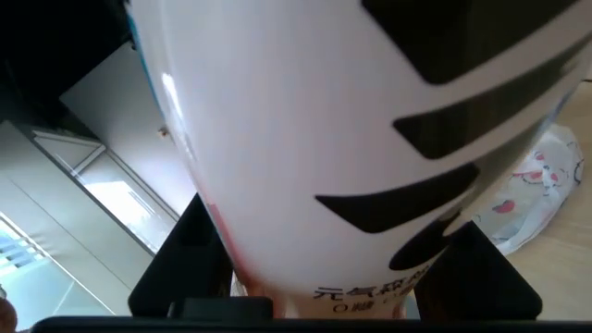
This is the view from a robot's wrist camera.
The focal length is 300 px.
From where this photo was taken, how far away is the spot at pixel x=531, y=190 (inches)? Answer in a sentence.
The spot at pixel x=531, y=190 is at a depth of 16.7 inches.
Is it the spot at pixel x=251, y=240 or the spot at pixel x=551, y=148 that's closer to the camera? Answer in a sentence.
Between the spot at pixel x=251, y=240 and the spot at pixel x=551, y=148, the one more in the foreground is the spot at pixel x=251, y=240.
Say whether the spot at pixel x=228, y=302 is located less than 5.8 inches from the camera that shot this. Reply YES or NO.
YES
